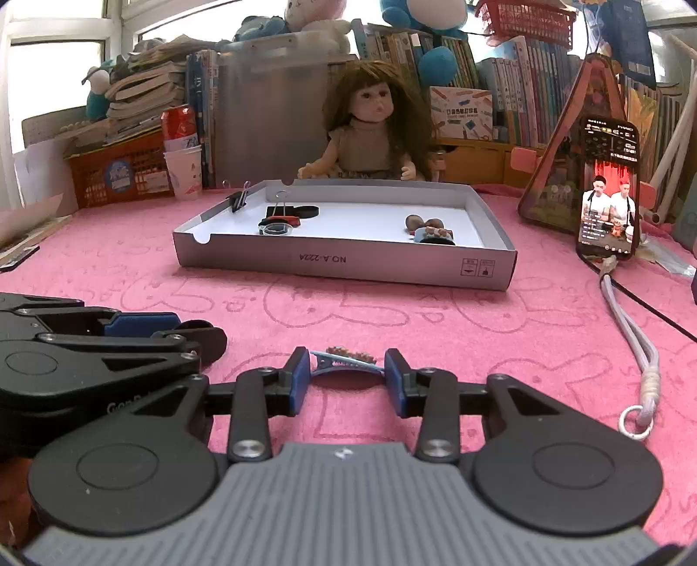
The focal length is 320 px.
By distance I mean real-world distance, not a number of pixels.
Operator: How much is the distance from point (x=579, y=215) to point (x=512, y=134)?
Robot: 28 cm.
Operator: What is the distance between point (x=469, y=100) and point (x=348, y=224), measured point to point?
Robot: 35 cm.
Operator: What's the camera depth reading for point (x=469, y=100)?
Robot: 48 cm.
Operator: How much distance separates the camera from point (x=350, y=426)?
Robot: 14 cm.
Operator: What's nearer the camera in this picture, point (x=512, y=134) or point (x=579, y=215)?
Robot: Point (x=579, y=215).
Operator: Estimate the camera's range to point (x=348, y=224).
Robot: 37 cm.
